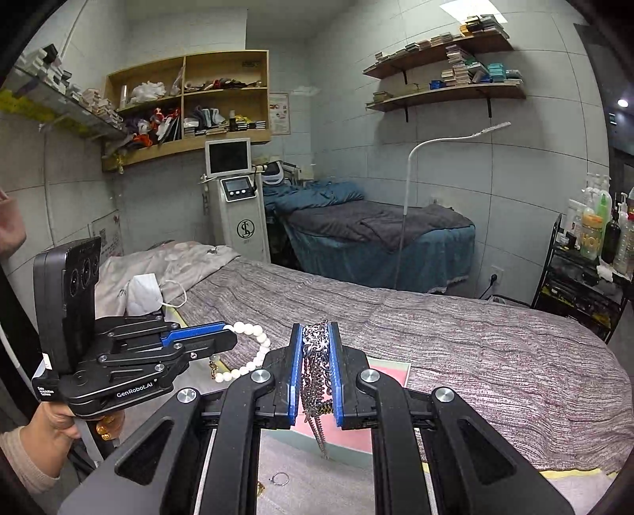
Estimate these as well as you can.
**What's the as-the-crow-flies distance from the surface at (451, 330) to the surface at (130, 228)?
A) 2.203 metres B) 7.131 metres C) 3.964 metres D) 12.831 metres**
A)

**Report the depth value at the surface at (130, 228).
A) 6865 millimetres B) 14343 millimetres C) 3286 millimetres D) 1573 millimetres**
D)

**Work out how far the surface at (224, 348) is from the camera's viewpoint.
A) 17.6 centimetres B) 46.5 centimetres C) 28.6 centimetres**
A)

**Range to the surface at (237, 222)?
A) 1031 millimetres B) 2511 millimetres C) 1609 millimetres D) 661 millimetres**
C)

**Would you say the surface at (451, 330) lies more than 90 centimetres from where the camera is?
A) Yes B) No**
B)

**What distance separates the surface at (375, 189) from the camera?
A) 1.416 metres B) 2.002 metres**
B)

